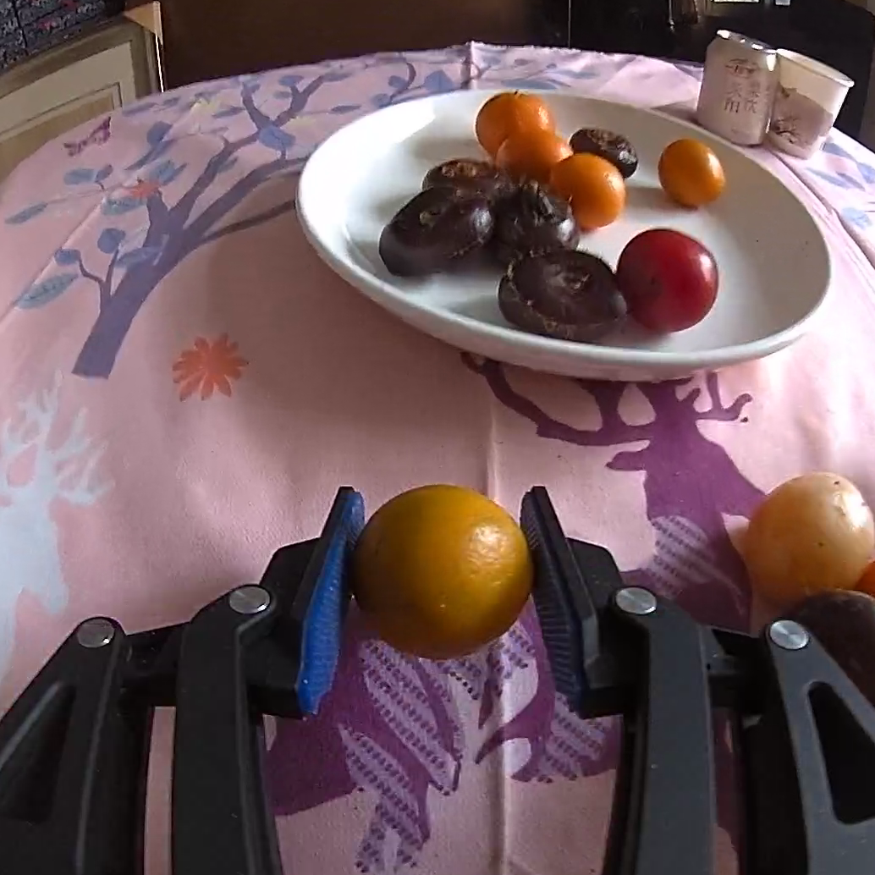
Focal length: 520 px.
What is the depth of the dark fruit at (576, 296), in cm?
17.7
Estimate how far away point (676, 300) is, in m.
0.166
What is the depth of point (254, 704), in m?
0.059
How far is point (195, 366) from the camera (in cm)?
19.0
